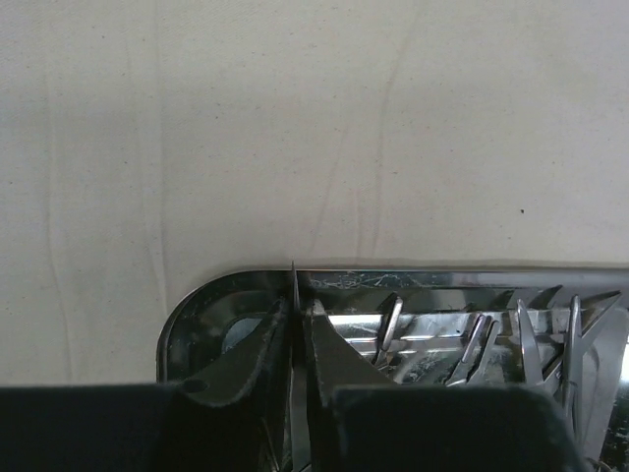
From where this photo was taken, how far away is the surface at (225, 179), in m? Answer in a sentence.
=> The estimated depth of the surface at (225, 179) from the camera is 0.135m.
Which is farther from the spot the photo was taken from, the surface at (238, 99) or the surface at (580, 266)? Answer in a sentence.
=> Of the surface at (238, 99) and the surface at (580, 266), the more distant from the viewpoint is the surface at (580, 266).
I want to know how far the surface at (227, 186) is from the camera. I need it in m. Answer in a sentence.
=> From where the picture was taken, the surface at (227, 186) is about 0.136m away.
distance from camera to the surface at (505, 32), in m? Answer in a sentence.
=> The surface at (505, 32) is at a depth of 0.146m.
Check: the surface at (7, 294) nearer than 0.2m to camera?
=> Yes.
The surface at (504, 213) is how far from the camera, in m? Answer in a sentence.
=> The surface at (504, 213) lies at roughly 0.160m from the camera.
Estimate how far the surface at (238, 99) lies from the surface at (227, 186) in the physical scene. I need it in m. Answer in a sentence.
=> The Euclidean distance from the surface at (227, 186) to the surface at (238, 99) measures 0.030m.
